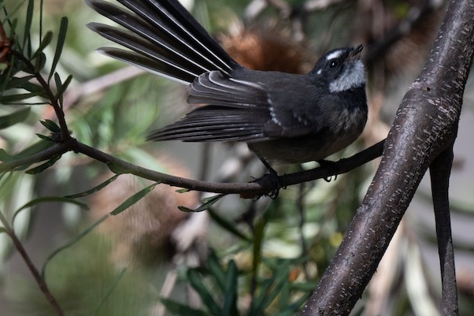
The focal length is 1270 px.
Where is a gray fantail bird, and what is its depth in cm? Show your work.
Location: (223, 80)
Opposite edges: (87, 1), (349, 143)
Size in the image = √((349 - 87)² + (143 - 1)²) = 298 px
Real size ≈ 15.2 cm
Distance from the camera = focal length · real size / size in the image = 1270 · 15.2 / 298 = 64.8 cm
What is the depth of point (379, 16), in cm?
83.0
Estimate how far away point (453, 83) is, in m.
0.505
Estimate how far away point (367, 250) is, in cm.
47.2
